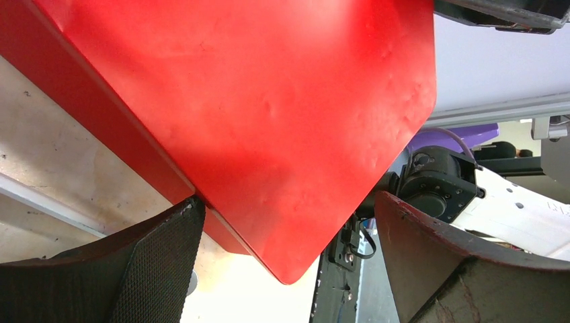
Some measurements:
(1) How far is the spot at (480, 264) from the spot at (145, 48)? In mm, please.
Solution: 122
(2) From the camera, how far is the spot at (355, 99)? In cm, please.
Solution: 17.3
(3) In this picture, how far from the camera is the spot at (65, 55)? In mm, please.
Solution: 100
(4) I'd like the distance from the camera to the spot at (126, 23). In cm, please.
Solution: 10.0
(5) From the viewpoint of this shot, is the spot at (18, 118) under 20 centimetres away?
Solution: yes
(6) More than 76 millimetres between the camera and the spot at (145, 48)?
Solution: yes
